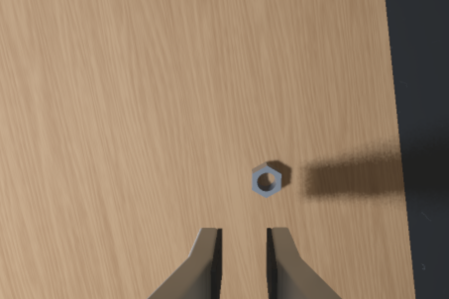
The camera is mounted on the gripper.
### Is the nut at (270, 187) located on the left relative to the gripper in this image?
No

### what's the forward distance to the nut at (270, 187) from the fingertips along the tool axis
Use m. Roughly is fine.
0.07

